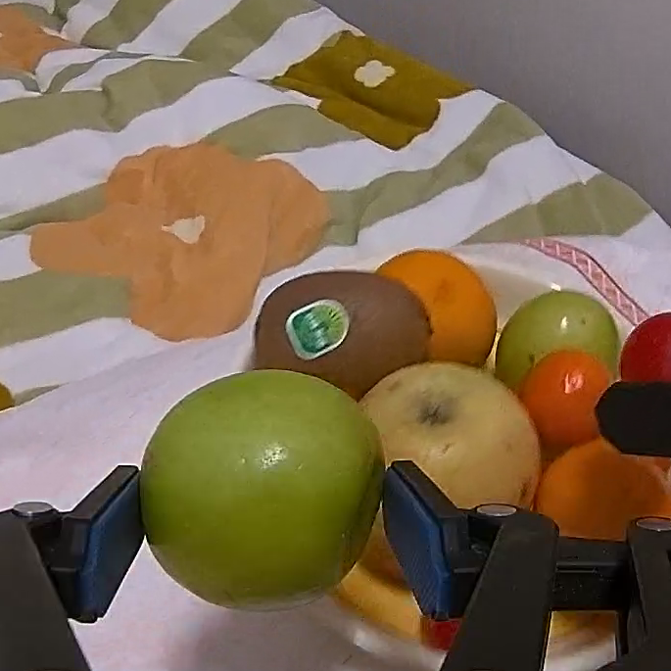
If the tomato near (667, 348) were moved to the other side of the kiwi near (346, 330), which way would it travel in the picture, right or left? Left
Seen from in front of a backlit sign showing this photo, does the green apple near (264, 467) appear to the right or left of the tomato near (667, 348)? Left
If a robot cleared objects in order of distance from the camera, farthest first, would the kiwi near (346, 330) be cleared before the tomato near (667, 348)? Yes
